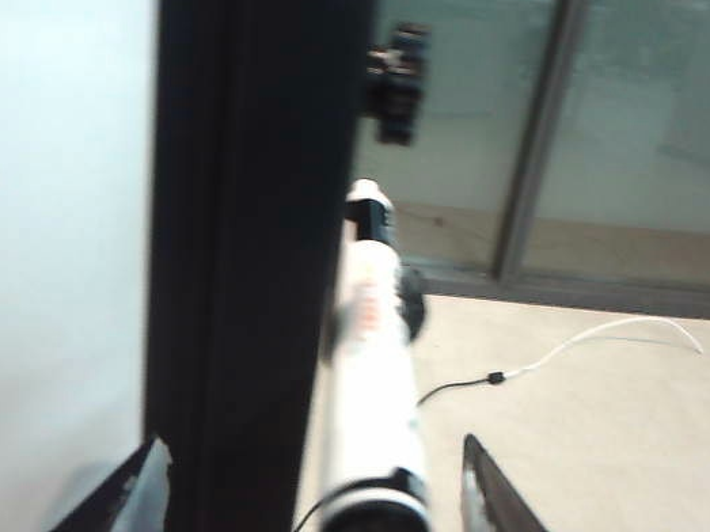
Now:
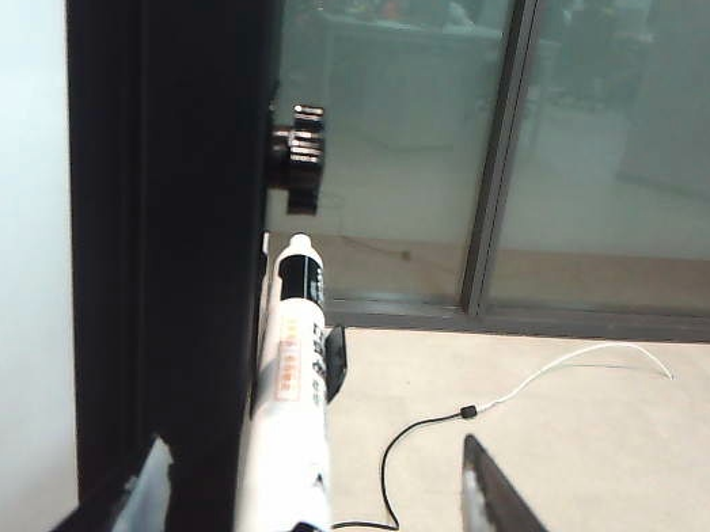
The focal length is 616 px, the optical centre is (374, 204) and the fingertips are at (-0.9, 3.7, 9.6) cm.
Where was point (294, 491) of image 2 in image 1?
[384, 435]
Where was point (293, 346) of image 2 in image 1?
[372, 288]
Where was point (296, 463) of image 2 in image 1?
[384, 405]
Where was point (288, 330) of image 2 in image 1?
[364, 272]
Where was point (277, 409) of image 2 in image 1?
[360, 349]
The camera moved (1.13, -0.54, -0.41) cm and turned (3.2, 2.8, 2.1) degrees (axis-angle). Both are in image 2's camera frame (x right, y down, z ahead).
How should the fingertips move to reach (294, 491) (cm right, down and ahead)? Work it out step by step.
In image 1: (384, 435)
Lens distortion: small
Without the rotation = (384, 435) rotated by (-3.2, -2.8, -2.1) degrees = (363, 475)
Disparity in x = 363 - 294 = 69 px
Pixels from centre = 363 - 374 = -11 px
Depth = (focal length * move right - pixels from centre * move ahead) / disparity = (616 * 1.13 - (-11) * (-0.41)) / 69 = (696.08 - 4.51) / 69 = 691.57 / 69 = 10.0 cm
Right of the camera = (x - centre x) * depth / focal length = (294 - 374) * 10.0 / 616 = -1.3 cm
Down from the camera = (y - centre y) * depth / focal length = (491 - 204) * 10.0 / 616 = 4.7 cm
From the fingertips = (right, down, depth) - fingertips = (-1.3, 4.7, 10.0) - (-0.9, 3.7, 9.6) = (-0.4, 1.0, 0.4) cm
Between the fingers? maybe
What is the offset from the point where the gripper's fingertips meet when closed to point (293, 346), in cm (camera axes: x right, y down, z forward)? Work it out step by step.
In image 1: (372, 288)
Lens distortion: small
Without the rotation = (372, 288) rotated by (-3.2, -2.8, -2.1) degrees = (345, 324)
Disparity in x = 345 - 293 = 52 px
Pixels from centre = 345 - 374 = -29 px
Depth = (focal length * move right - pixels from centre * move ahead) / disparity = (616 * 1.13 - (-29) * (-0.41)) / 52 = (696.08 - 11.89) / 52 = 684.19 / 52 = 13.2 cm
Right of the camera = (x - centre x) * depth / focal length = (293 - 374) * 13.2 / 616 = -1.7 cm
Down from the camera = (y - centre y) * depth / focal length = (346 - 204) * 13.2 / 616 = 3.0 cm
From the fingertips = (right, down, depth) - fingertips = (-1.7, 3.0, 13.2) - (-0.9, 3.7, 9.6) = (-0.8, -0.7, 3.6) cm
Between the fingers? no
